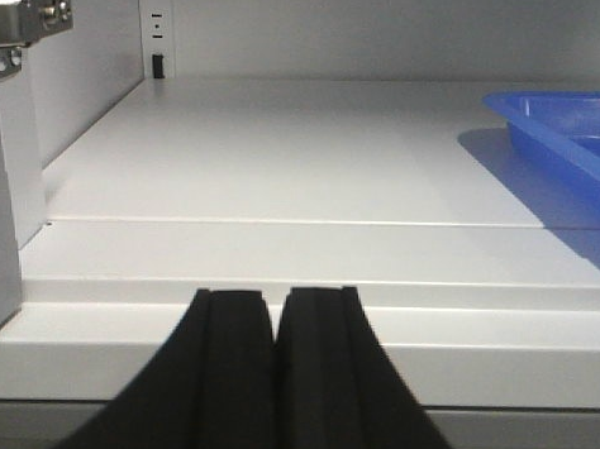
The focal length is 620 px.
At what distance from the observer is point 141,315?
0.22m

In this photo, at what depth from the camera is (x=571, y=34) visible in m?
0.59

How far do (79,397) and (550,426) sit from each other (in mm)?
159

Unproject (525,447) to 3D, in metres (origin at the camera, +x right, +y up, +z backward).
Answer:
(0.077, -0.076, -0.226)

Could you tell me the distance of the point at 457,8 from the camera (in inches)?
22.90

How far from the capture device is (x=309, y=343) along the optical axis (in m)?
0.10

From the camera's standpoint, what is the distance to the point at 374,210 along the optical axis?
11.68 inches

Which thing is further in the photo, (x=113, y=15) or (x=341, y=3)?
(x=341, y=3)

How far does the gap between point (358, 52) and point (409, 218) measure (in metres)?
0.35

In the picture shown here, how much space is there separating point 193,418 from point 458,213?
0.765 feet

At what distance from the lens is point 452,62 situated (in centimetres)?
60.2

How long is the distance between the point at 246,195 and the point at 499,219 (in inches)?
4.72

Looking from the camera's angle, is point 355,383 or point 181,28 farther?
point 181,28

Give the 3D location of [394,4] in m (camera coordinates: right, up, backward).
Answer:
(0.089, 0.207, -0.578)

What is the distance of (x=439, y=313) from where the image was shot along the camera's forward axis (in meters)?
0.22

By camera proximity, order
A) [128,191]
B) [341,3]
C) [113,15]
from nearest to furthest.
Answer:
[128,191]
[113,15]
[341,3]

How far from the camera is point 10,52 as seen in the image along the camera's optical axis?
21.6 cm

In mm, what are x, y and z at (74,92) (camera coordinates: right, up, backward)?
(-144, 84, -388)

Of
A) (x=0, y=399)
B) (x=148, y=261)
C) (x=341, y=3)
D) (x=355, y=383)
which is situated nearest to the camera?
(x=355, y=383)

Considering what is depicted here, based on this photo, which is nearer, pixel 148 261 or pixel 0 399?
pixel 0 399

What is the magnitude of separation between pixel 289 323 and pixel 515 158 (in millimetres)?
305

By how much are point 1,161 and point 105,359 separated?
0.241ft

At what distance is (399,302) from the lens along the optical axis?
0.23 metres
